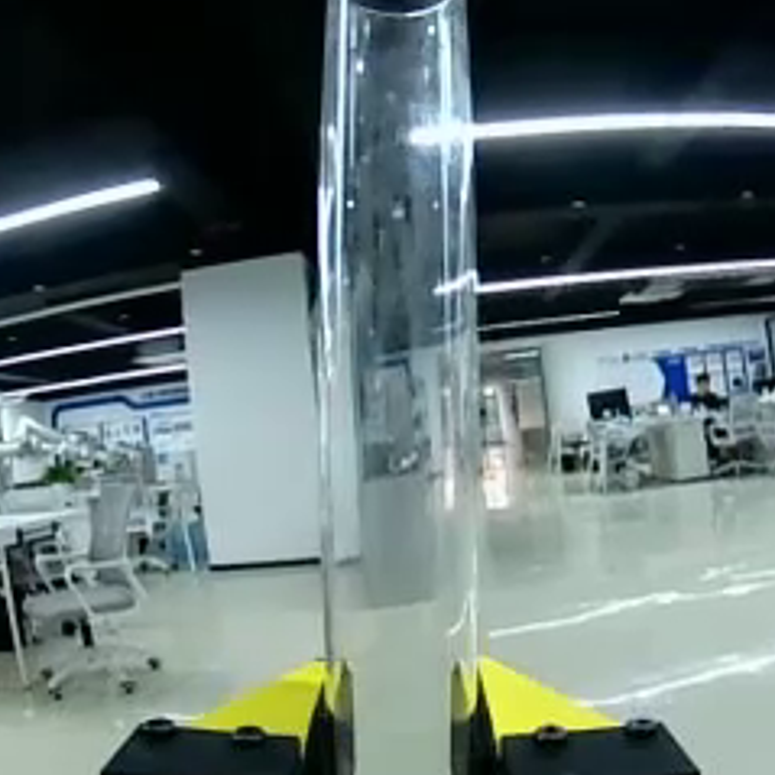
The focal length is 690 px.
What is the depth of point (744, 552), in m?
3.673
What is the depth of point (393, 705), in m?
0.093
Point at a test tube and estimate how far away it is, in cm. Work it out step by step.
Location: (393, 108)
Edge pixels: (322, 531), (478, 531)
Size in pixels = 478 - 322 = 156 px
Physical size ≈ 2.2 cm
Distance = focal length · physical size / size in pixels = 690 · 2.2 / 156 = 9.7 cm
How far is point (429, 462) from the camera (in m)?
0.092
